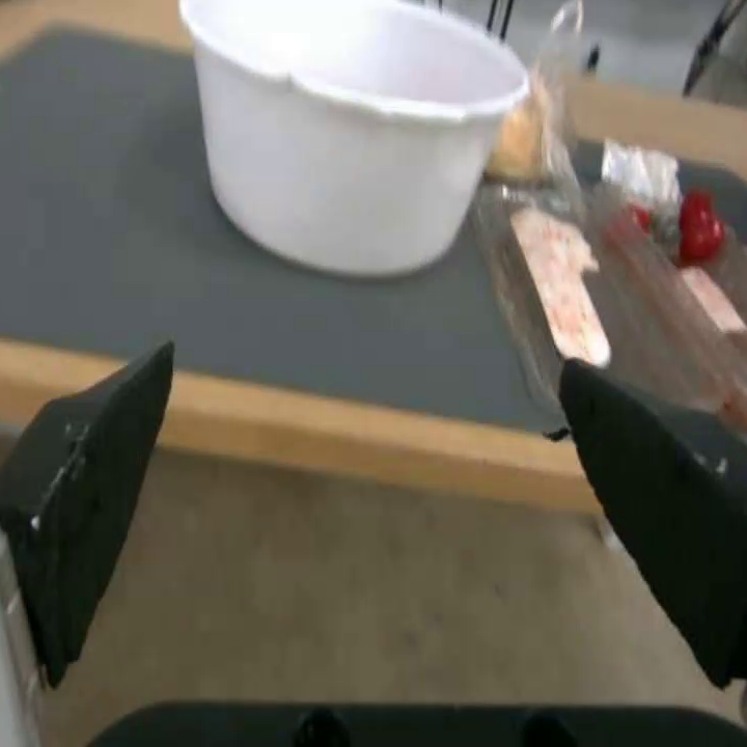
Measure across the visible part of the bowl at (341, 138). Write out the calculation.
Actual size ~ 18.0 cm
Edges: (204, 138), (498, 138)
Apparent size = 498 - 204 = 294 px
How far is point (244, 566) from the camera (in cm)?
103.3
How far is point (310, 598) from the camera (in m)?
1.008
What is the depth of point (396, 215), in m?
0.293
